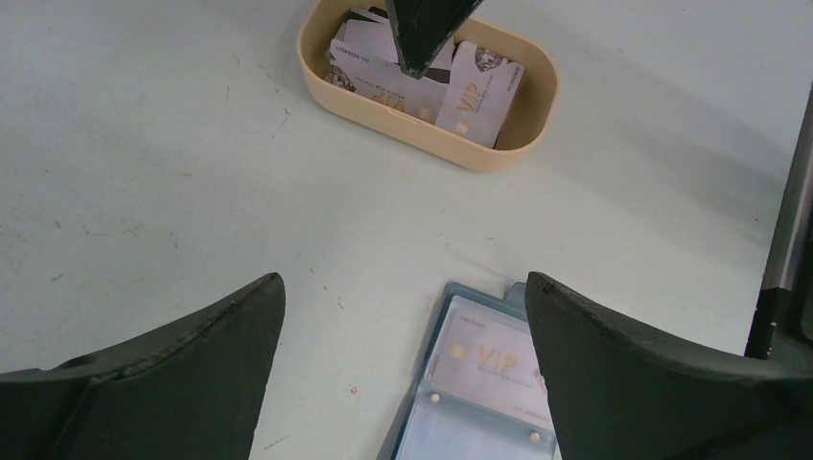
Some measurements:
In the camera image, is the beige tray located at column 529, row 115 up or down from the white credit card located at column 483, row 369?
up
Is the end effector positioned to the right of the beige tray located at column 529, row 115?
No
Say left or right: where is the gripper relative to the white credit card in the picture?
left
